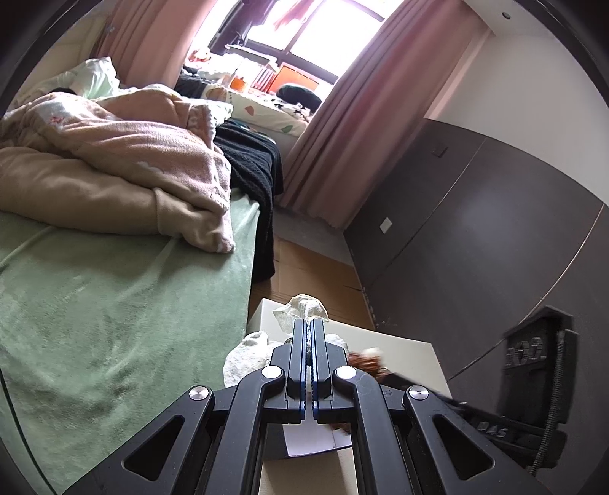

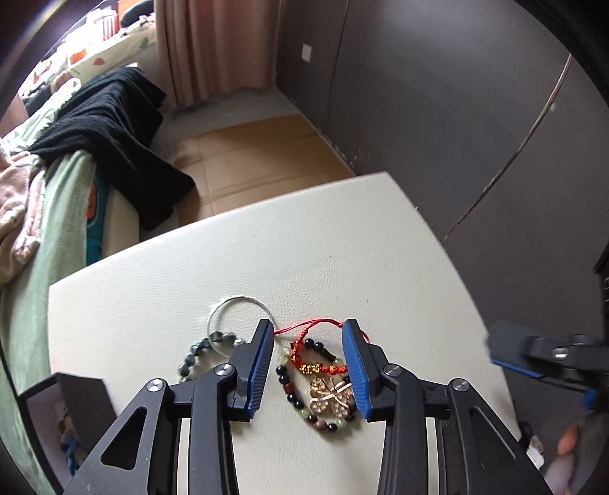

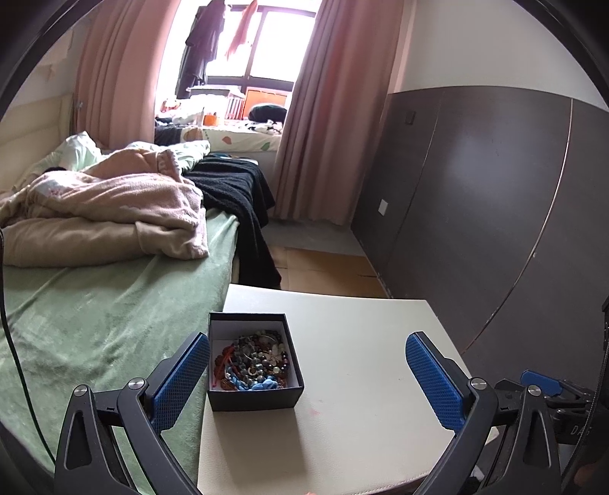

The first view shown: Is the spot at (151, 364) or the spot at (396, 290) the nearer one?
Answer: the spot at (151, 364)
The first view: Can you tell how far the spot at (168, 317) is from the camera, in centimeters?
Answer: 25.3 centimeters
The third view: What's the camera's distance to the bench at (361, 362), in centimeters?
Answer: 33.3 centimeters
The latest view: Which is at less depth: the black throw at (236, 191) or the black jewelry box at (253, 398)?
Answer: the black jewelry box
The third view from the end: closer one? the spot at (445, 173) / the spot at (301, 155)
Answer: the spot at (445, 173)
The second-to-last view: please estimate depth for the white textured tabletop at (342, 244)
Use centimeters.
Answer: 20.3 centimeters
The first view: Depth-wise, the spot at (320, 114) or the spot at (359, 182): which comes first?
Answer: the spot at (320, 114)
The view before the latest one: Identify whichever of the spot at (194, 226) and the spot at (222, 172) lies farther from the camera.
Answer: the spot at (222, 172)
